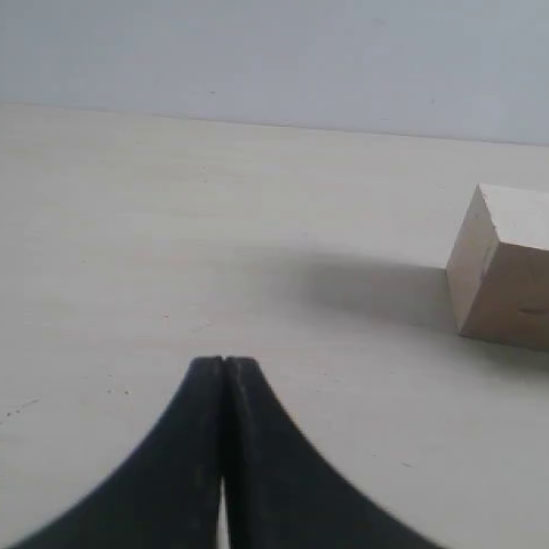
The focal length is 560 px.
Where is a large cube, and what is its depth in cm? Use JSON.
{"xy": [527, 269], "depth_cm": 35.0}
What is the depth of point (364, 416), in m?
0.328
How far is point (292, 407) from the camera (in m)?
0.331
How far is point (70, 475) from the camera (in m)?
0.288
